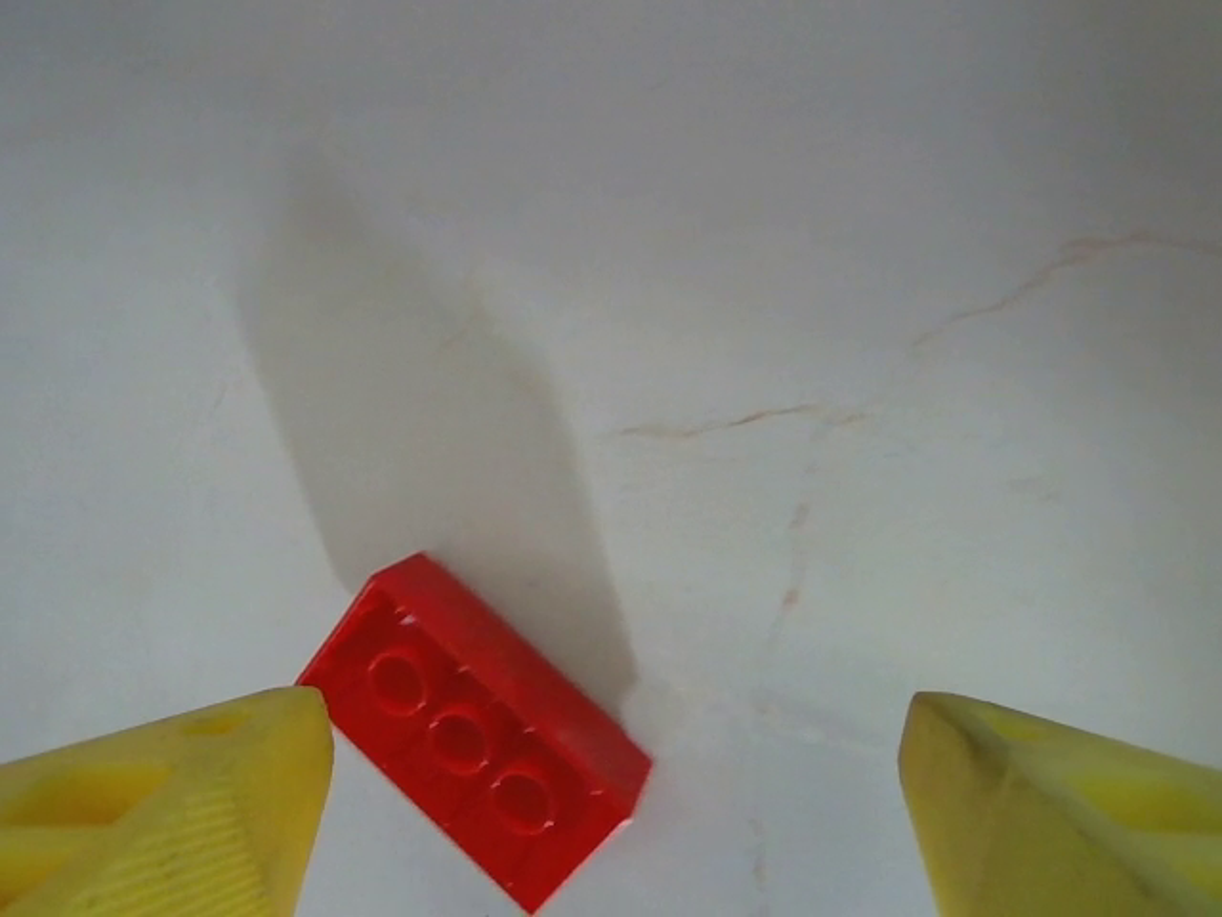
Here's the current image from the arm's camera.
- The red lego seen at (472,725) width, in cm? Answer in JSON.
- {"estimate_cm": 3.6}
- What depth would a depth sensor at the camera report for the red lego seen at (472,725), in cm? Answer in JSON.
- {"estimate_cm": 13.9}
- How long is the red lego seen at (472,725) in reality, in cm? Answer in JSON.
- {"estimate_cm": 6.2}
